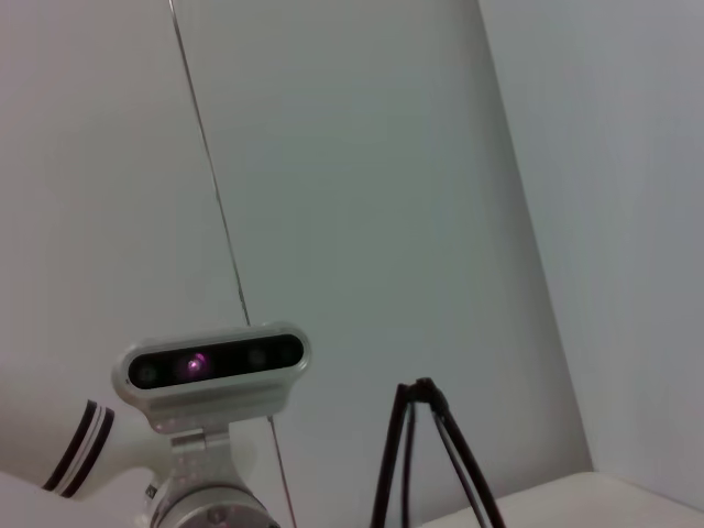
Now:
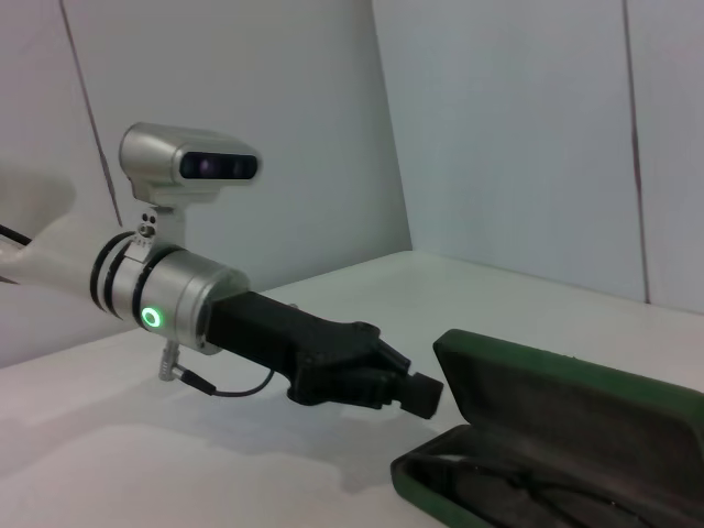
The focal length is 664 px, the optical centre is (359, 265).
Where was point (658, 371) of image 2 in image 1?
out of view
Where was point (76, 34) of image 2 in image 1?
[248, 275]
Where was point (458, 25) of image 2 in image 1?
[638, 245]
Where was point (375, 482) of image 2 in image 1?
out of view
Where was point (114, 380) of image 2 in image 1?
out of view
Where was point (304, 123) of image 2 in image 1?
[468, 338]
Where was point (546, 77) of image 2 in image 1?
out of view
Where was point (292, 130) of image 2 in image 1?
[456, 346]
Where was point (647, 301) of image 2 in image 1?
out of view
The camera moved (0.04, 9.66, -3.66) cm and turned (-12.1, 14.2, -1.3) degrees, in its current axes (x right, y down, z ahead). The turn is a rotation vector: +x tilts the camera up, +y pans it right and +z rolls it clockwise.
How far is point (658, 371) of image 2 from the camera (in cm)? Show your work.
In image 1: out of view, so can't triangulate
Estimated depth ≈ 48.8 cm
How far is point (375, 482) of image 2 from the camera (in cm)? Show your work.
In image 1: out of view, so can't triangulate
Estimated depth ≈ 40.7 cm
